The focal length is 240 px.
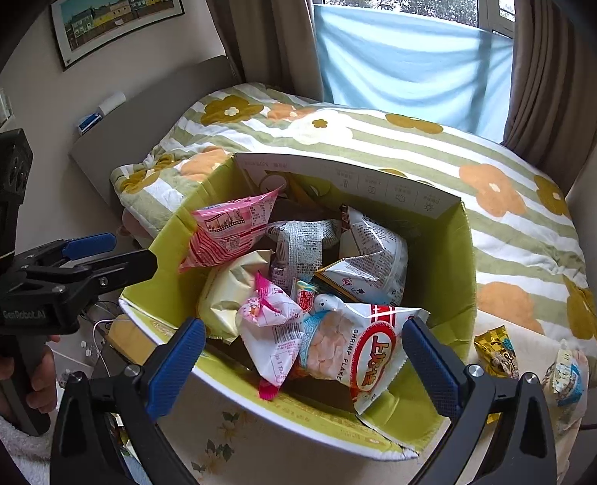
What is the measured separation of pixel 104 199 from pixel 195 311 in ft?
2.808

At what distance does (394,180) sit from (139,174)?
917mm

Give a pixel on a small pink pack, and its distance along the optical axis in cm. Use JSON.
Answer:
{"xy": [270, 328], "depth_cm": 18.6}

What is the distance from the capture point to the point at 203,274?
11.13 inches

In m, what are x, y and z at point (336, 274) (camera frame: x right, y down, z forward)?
(0.034, 0.029, 0.211)

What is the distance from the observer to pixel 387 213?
253mm

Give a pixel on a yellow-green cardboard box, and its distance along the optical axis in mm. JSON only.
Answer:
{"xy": [460, 267], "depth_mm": 166}

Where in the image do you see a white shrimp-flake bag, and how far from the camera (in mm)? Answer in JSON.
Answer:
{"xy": [359, 348], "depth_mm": 173}

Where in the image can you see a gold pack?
(495, 356)

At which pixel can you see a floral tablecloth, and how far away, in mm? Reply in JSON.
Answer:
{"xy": [225, 443], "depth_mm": 182}

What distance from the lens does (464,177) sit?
60.8cm

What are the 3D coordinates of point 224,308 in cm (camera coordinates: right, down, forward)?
(-7.4, 6.5, 21.7)

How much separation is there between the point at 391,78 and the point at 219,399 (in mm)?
1396

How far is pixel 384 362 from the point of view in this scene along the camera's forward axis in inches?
6.63

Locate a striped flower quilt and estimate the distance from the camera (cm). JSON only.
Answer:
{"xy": [415, 145], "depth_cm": 72.5}

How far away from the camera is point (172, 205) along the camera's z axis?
0.615 m

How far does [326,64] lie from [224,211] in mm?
1289

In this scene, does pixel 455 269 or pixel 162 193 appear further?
pixel 162 193

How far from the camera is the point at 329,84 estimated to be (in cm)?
114.5

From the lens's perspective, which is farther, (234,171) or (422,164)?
(422,164)

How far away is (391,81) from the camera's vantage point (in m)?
0.956

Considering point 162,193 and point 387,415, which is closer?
point 387,415

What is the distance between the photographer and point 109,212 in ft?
2.416
